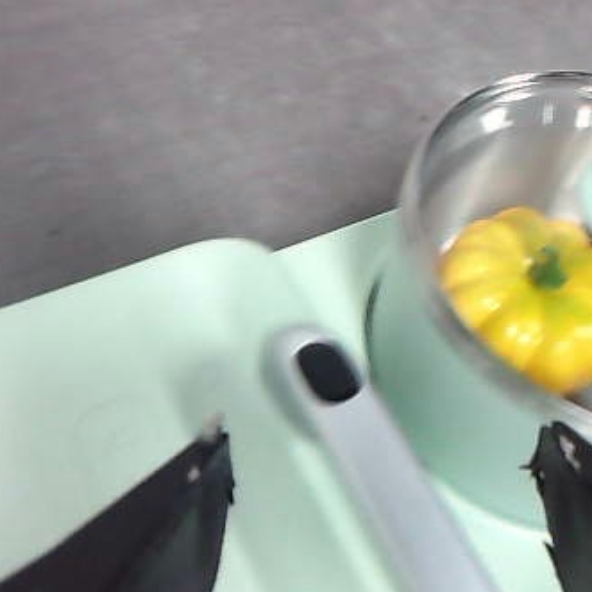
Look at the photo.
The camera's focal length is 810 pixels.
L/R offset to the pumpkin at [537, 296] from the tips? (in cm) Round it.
Approximately 6 cm right.
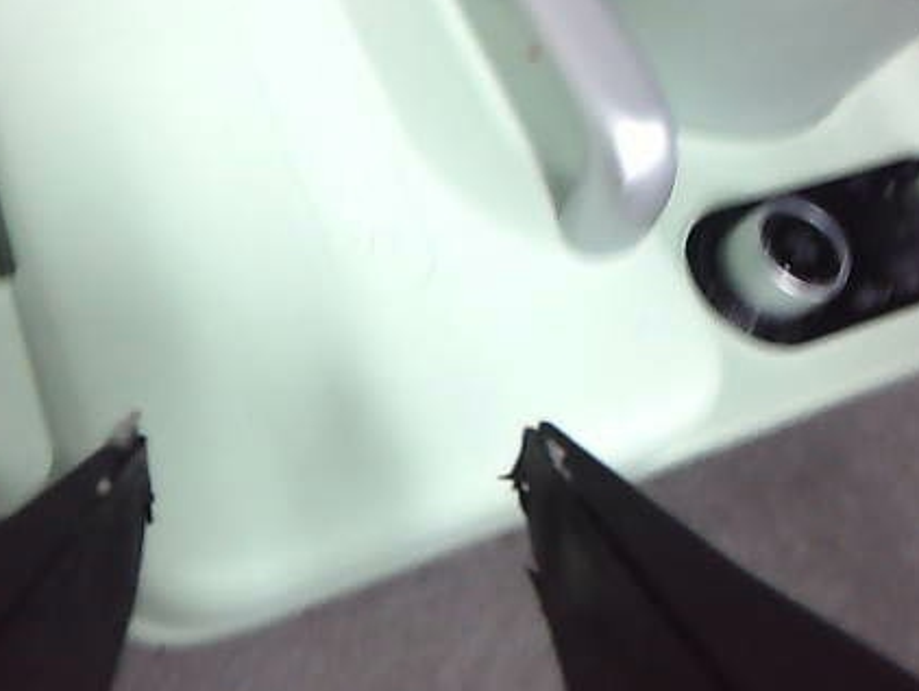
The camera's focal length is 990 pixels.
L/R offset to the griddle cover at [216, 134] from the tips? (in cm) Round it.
Approximately 3 cm left.
